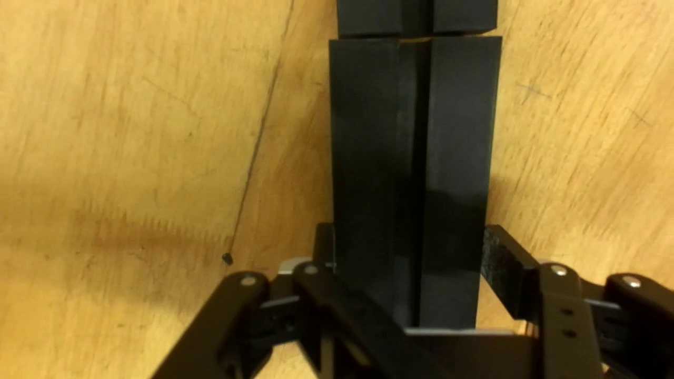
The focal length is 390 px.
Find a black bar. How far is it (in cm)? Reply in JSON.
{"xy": [464, 57], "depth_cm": 14.2}
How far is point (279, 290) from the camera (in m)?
0.12
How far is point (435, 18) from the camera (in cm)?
14.3
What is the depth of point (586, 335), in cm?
8.7
